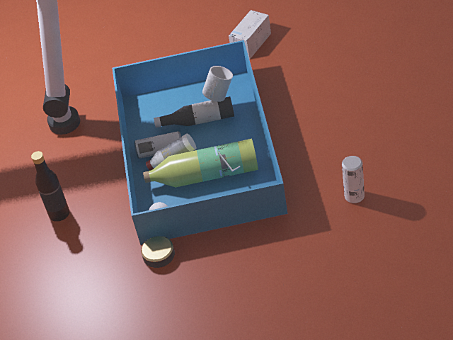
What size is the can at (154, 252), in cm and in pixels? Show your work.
Real span ~ 8.4 cm
Endpoints: (142, 257), (173, 246)
Span in the image = sqrt((173 - 142)**2 + (257 - 246)**2) = 33 px
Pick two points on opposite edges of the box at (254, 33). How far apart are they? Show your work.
Real span ~ 9.6 cm
Endpoints: (240, 21), (263, 41)
Span in the image = sqrt((263 - 240)**2 + (41 - 21)**2) = 30 px
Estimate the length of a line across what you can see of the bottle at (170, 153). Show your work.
Real span ~ 15.1 cm
Endpoints: (147, 167), (193, 140)
Span in the image = sqrt((193 - 147)**2 + (167 - 140)**2) = 53 px
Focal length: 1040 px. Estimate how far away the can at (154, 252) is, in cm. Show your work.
Distance = focal length * real span / span in the image = 1040 * 8.4 / 33 = 264.7 cm
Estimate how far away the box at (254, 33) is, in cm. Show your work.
Distance = focal length * real span / span in the image = 1040 * 9.6 / 30 = 332.8 cm
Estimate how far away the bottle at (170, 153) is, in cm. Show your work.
Distance = focal length * real span / span in the image = 1040 * 15.1 / 53 = 296.3 cm
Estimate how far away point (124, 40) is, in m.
3.377
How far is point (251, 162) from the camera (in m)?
2.842
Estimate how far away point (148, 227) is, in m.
2.730
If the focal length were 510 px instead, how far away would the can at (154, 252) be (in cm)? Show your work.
Distance = focal length * real span / span in the image = 510 * 8.4 / 33 = 129.8 cm
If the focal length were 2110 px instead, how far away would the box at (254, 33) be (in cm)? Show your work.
Distance = focal length * real span / span in the image = 2110 * 9.6 / 30 = 675.2 cm
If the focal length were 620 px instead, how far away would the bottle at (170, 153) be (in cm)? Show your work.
Distance = focal length * real span / span in the image = 620 * 15.1 / 53 = 176.6 cm
